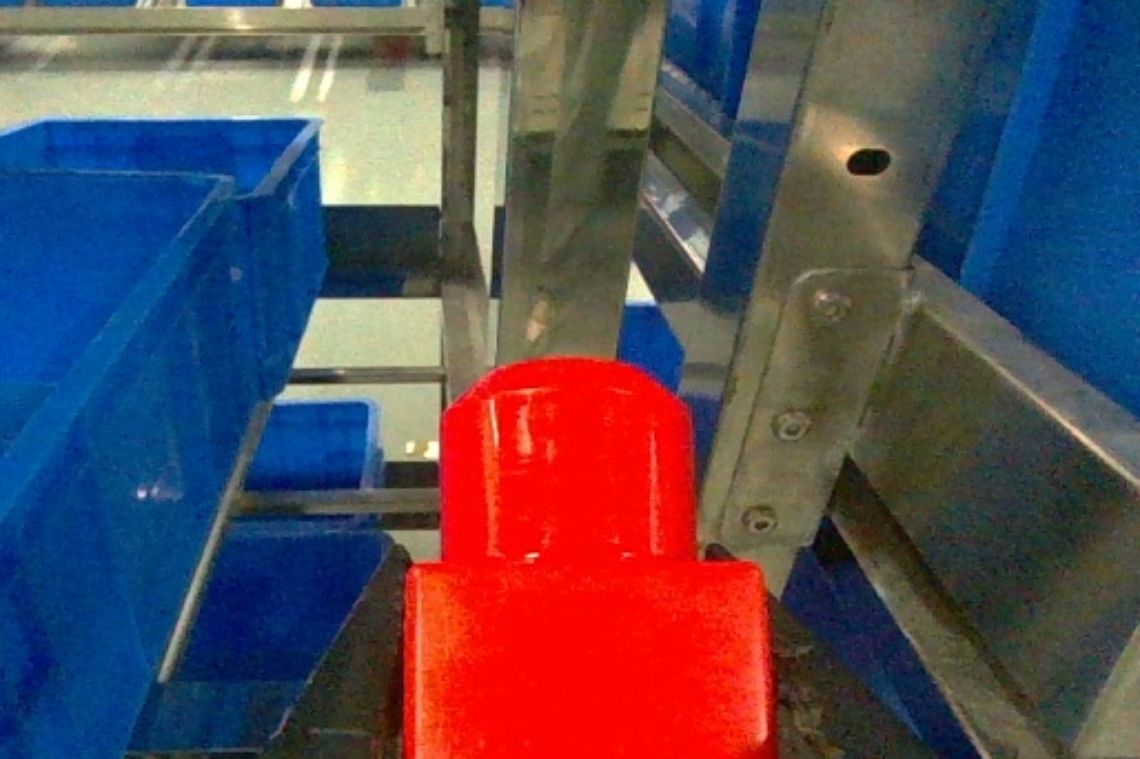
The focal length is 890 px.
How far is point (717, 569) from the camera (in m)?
0.077
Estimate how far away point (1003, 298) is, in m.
0.292
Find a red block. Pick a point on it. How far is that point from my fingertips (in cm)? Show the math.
Where the fingertips would meet: pixel (533, 623), depth ≈ 10.1 cm
Red block: pixel (591, 737), depth ≈ 7.2 cm
Ahead = object depth - fingertip depth = 7.2 - 10.1 = -2.9 cm
Right of the fingertips ≈ 0.2 cm
Down from the fingertips ≈ 0.3 cm
Total distance = √(ahead² + right² + down²) = √((-2.9)² + 0.2² + 0.3²) = 2.9 cm
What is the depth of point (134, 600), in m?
0.406
